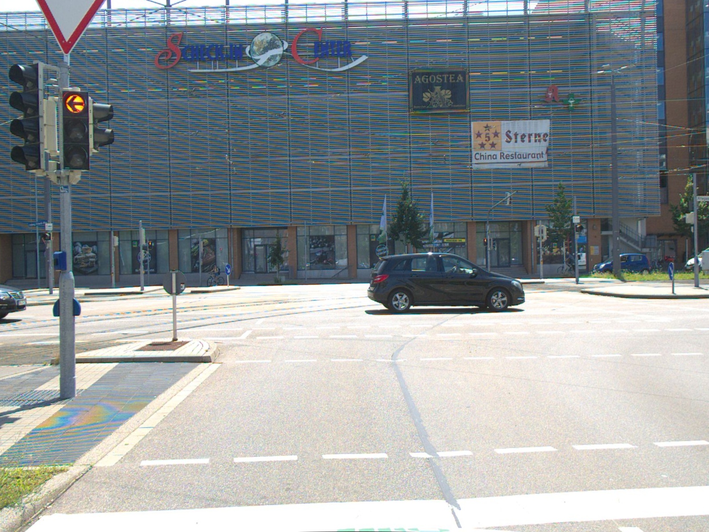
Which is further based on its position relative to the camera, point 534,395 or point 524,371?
point 524,371

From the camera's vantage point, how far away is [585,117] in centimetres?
6322

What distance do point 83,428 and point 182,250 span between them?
195 ft

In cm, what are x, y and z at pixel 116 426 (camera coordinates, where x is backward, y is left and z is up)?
(-645, 214, -138)

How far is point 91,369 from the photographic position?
32.6ft

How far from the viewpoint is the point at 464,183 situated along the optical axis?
63.5 metres

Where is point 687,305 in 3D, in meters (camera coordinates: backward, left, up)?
(-20.21, -9.41, -1.07)

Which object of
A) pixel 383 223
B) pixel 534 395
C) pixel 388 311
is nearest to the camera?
pixel 534 395

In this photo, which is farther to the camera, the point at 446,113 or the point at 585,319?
the point at 446,113

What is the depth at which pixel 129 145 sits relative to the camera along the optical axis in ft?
210

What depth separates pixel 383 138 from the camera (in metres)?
63.5

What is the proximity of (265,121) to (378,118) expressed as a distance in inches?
395

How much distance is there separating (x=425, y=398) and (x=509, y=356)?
3.66 metres

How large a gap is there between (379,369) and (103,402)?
3.79m

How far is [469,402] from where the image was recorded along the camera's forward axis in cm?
774

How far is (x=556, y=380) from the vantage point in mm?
8962

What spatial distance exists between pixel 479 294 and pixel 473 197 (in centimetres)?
4505

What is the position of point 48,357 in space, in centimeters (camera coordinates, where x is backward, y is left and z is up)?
(-1136, 486, -139)

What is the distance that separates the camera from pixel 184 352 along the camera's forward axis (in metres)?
10.9

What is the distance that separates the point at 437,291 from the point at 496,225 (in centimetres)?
4832

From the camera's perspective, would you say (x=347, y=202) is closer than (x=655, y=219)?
Yes

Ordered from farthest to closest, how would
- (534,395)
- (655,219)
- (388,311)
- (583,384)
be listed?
(655,219)
(388,311)
(583,384)
(534,395)

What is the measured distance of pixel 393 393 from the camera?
8.23 meters
